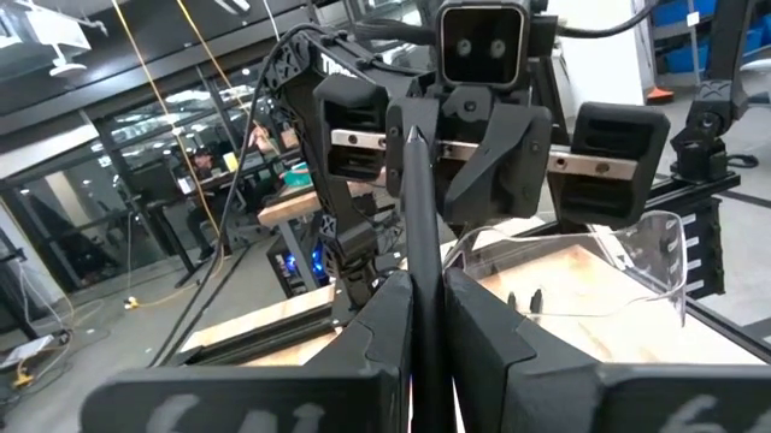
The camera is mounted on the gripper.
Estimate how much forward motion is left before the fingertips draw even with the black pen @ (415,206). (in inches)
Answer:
0.7
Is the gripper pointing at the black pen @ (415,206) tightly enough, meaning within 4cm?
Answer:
Yes
